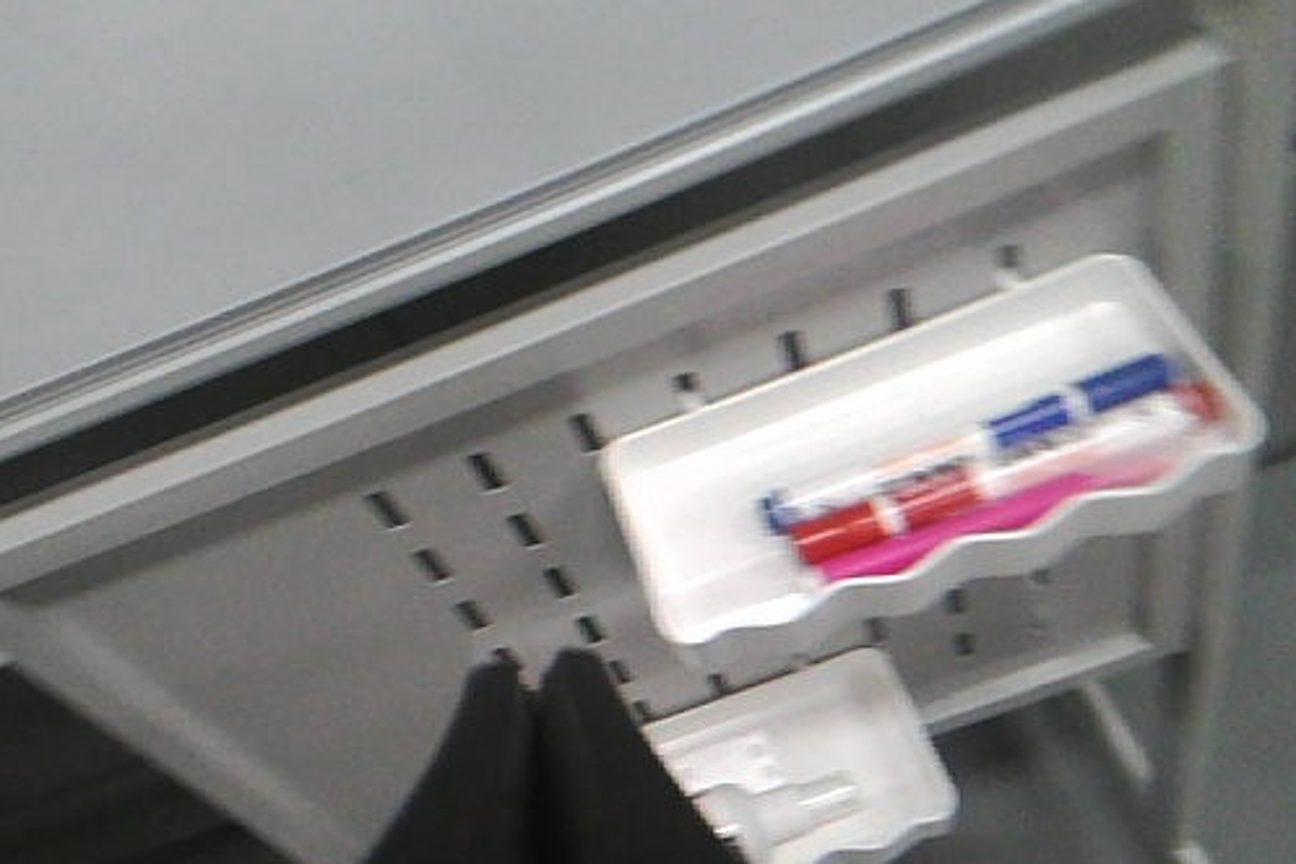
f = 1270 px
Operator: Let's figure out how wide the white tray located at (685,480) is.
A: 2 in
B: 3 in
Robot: B
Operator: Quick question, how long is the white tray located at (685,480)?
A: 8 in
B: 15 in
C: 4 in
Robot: A
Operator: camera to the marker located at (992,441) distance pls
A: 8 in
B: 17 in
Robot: B
